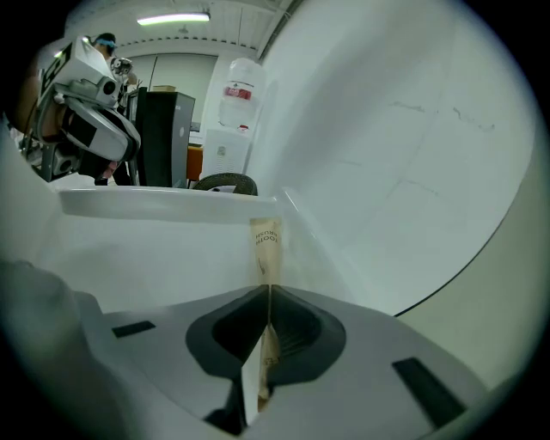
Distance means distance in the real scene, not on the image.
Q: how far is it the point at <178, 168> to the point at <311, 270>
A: Roughly 1.266 meters.
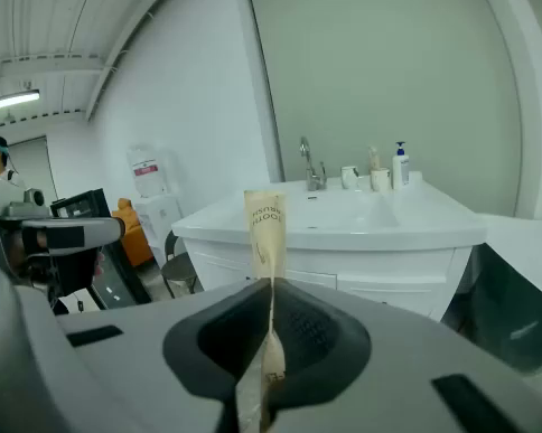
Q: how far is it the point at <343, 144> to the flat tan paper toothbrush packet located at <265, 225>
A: Roughly 0.920 meters.
